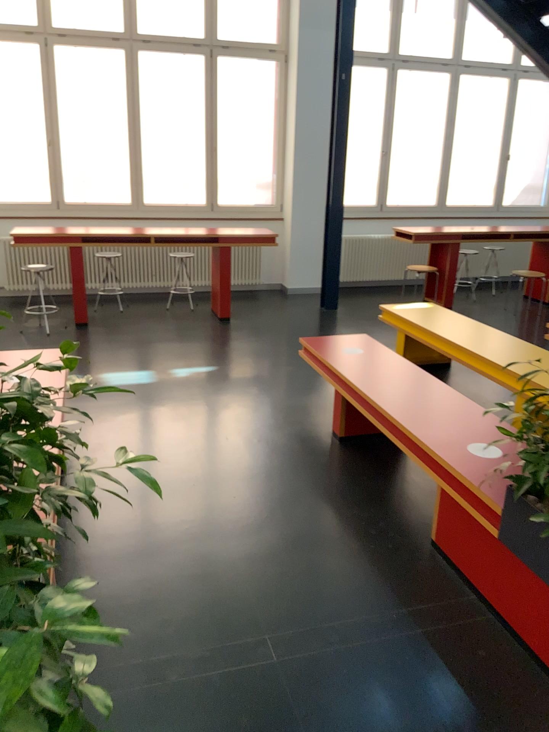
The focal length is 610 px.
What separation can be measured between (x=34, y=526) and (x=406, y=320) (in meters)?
4.05

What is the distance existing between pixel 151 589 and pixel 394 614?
0.92 meters

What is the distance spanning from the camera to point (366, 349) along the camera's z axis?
3879 millimetres

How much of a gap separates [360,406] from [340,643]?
50.3 inches

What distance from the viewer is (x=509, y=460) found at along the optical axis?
2.07 m

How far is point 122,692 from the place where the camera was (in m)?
1.88

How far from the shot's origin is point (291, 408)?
4.09 meters

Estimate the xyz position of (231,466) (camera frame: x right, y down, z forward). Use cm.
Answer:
(-23, 58, 331)

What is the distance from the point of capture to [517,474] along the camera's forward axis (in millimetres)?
2027

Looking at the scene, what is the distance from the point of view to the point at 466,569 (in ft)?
7.96

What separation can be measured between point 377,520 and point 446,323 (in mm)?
2270

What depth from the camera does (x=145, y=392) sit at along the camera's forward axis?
424cm

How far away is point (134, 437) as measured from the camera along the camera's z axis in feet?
12.0

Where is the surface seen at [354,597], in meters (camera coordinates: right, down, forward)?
(0.31, 0.92, 2.35)

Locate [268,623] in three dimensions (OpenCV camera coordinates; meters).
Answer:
(-0.02, 0.95, 2.20)

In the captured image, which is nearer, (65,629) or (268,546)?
(65,629)

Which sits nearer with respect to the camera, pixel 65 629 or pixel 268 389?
pixel 65 629

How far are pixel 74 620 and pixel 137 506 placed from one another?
6.40ft

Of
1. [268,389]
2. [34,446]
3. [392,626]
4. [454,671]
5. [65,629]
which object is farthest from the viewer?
[268,389]

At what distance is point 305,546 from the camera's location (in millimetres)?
2650

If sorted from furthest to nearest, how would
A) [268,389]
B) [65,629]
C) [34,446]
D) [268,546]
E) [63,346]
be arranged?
1. [268,389]
2. [268,546]
3. [63,346]
4. [34,446]
5. [65,629]

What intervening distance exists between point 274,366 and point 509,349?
178 cm

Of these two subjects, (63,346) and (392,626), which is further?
(392,626)
